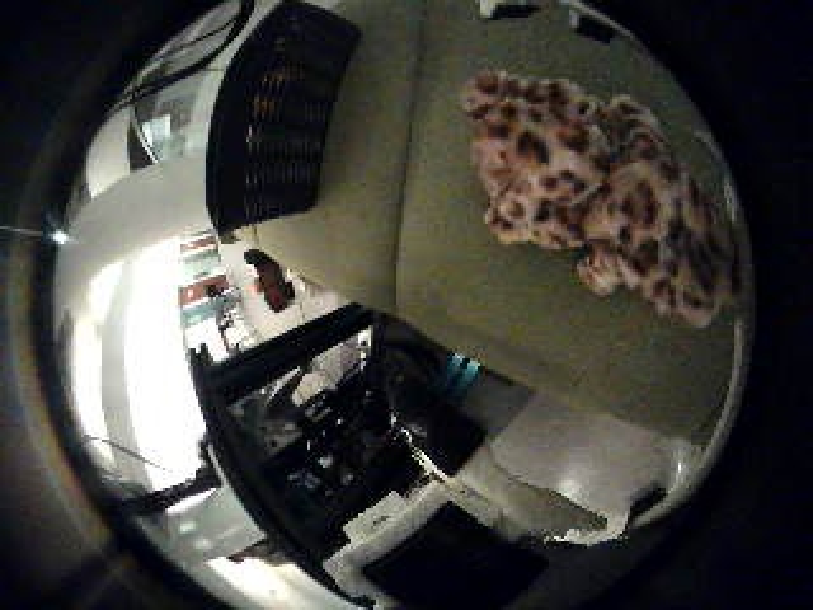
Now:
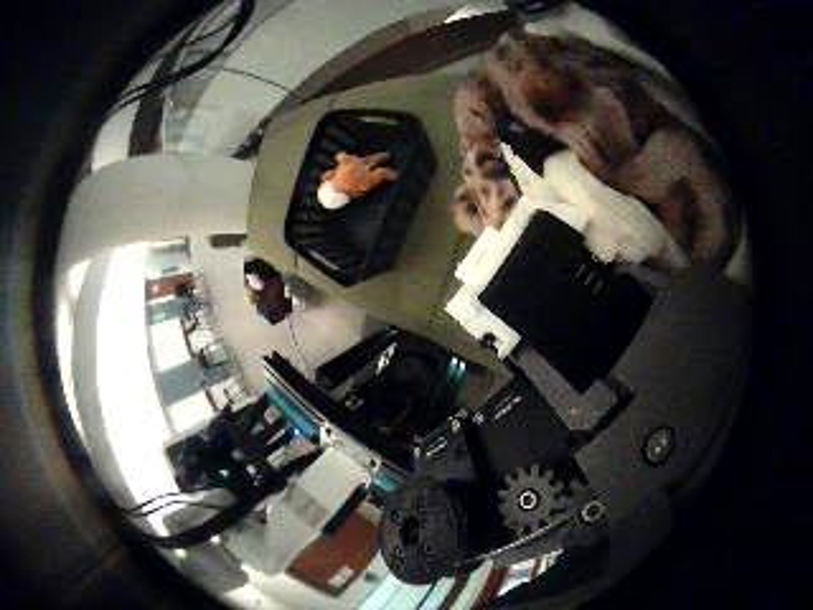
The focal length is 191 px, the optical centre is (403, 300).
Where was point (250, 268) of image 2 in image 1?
[248, 258]
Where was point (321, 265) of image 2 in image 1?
[220, 218]
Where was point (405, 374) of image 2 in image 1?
[393, 373]
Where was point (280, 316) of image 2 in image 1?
[282, 303]
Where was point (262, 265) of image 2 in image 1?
[259, 254]
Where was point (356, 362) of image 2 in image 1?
[273, 361]
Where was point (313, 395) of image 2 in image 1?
[212, 406]
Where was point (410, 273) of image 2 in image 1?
[339, 195]
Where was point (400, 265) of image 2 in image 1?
[325, 188]
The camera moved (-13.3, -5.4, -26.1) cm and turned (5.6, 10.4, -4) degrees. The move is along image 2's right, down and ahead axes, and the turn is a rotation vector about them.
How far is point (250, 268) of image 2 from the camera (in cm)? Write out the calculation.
In image 1: (248, 258)
Lens distortion: too large to triangulate
Estimated depth ≈ 122.1 cm
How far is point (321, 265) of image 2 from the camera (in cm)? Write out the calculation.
In image 1: (220, 218)
Lens distortion: too large to triangulate
Estimated depth ≈ 43.6 cm
